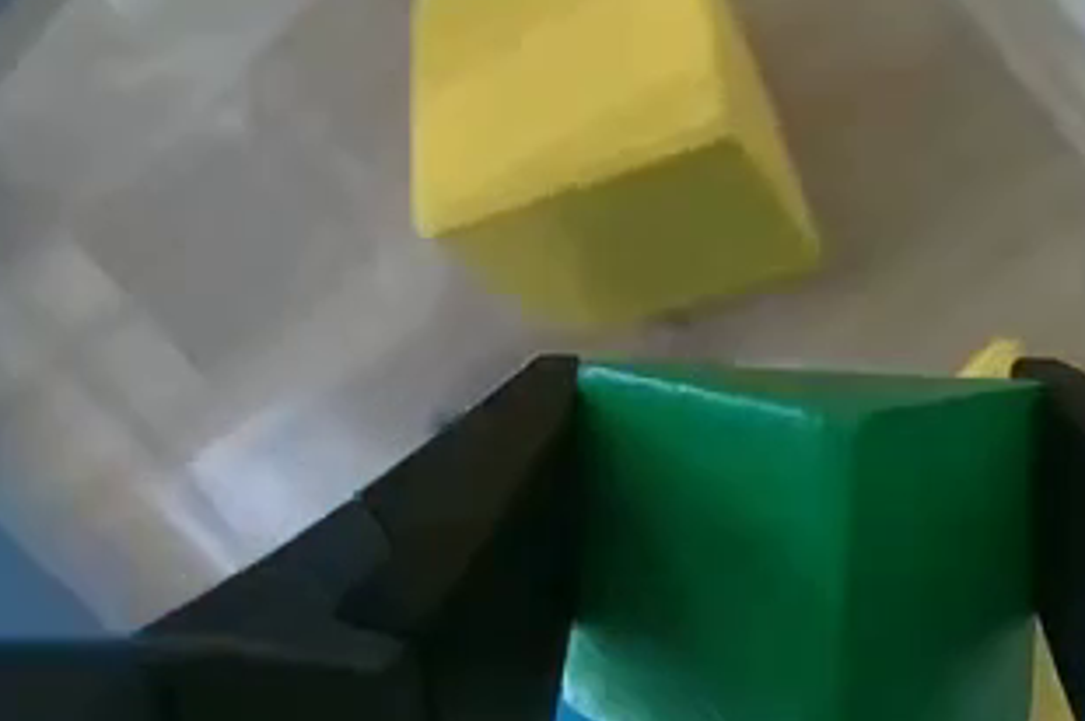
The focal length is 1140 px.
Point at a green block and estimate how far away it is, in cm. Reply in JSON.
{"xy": [803, 635], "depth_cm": 7.9}
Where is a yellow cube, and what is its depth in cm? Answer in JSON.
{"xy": [607, 183], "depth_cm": 9.7}
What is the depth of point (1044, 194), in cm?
11.2
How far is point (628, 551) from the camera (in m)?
0.090
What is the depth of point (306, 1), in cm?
11.9
